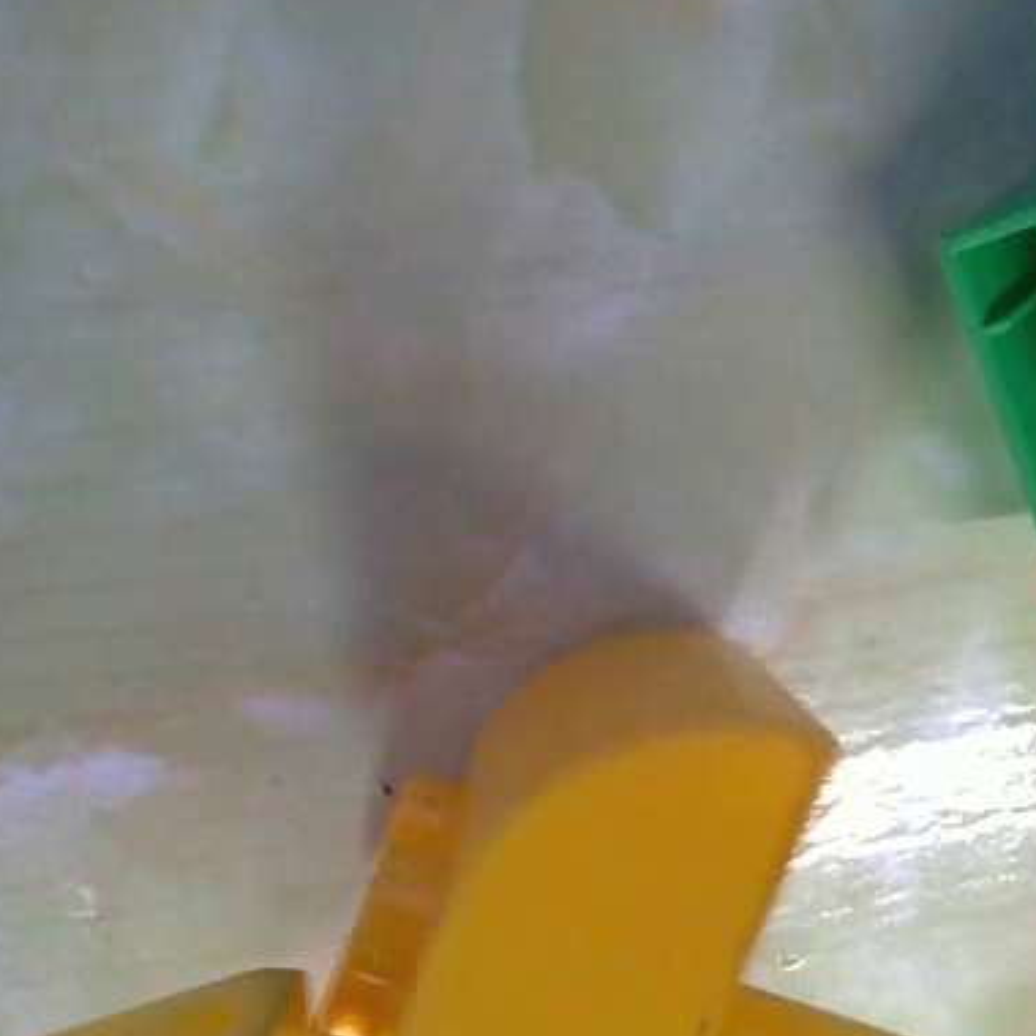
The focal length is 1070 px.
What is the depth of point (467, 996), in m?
0.075
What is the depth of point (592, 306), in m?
0.090
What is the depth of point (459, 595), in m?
0.095
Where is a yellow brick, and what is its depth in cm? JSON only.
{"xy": [606, 895], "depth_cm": 7.3}
